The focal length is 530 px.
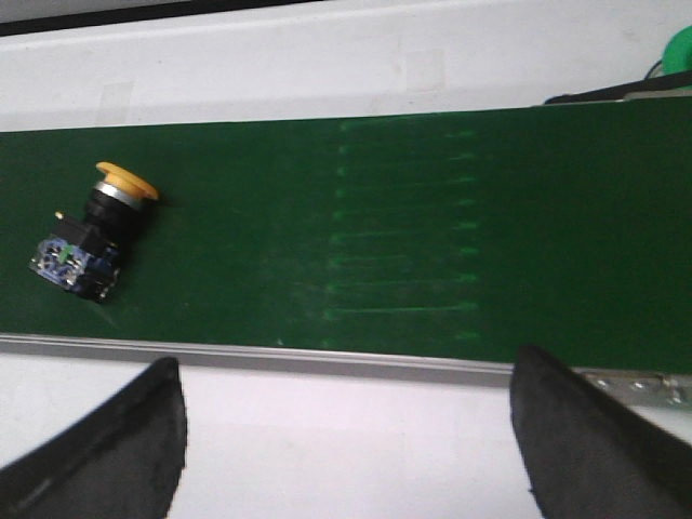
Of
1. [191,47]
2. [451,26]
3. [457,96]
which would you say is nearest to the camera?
[457,96]

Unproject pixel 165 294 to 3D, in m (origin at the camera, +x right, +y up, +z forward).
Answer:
(-0.104, -0.028, 0.315)

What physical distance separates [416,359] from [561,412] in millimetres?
184

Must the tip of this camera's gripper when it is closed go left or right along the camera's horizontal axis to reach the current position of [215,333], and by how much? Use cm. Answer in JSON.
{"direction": "left", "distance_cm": 7.4}

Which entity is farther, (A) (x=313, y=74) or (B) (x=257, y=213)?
(A) (x=313, y=74)

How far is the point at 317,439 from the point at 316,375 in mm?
39

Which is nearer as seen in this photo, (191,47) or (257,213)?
(257,213)

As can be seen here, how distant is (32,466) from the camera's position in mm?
74

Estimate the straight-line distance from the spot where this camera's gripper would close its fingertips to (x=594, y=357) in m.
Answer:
0.178

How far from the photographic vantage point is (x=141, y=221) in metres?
0.340

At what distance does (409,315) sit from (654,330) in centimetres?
11.4

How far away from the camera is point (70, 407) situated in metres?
0.376

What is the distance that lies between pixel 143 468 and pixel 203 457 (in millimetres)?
273

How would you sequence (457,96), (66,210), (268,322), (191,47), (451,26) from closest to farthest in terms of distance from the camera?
1. (268,322)
2. (66,210)
3. (457,96)
4. (451,26)
5. (191,47)

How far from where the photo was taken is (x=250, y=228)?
1.050 ft

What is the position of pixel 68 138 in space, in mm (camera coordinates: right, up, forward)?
(-195, 77, 383)

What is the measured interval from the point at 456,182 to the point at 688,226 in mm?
115

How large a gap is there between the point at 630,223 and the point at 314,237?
0.167 metres

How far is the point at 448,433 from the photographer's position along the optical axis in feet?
1.046

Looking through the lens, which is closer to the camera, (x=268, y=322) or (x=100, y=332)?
(x=268, y=322)

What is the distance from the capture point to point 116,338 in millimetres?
312

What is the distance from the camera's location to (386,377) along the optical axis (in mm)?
338

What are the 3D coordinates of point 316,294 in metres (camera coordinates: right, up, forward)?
(-0.015, -0.026, 0.294)

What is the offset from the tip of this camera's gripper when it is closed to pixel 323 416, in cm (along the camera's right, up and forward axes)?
(-1.5, -7.5, 22.0)

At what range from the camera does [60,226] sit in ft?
1.038

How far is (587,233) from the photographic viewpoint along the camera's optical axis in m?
0.275

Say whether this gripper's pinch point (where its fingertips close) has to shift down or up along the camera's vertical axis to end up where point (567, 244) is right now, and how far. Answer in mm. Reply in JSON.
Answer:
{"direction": "up", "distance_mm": 33}
